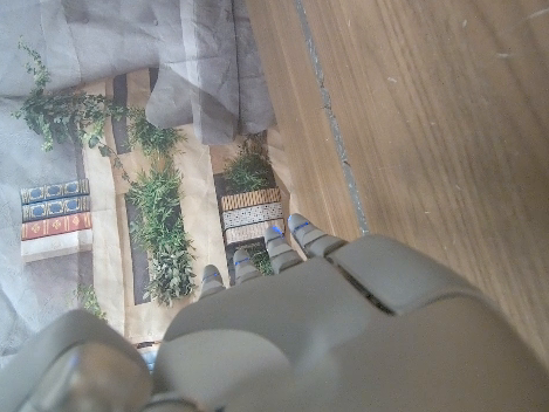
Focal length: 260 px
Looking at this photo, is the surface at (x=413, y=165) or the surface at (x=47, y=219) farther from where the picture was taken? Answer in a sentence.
The surface at (x=47, y=219) is further.
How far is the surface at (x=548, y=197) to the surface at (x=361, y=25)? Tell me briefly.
~15.5 cm
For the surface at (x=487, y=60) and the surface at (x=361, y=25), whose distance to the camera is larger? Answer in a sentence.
My answer is the surface at (x=361, y=25).
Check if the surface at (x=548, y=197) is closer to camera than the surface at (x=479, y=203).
Yes
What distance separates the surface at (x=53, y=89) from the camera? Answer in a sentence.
Its depth is about 53.9 cm.
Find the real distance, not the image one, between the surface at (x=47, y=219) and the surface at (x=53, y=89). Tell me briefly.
~27.8 cm
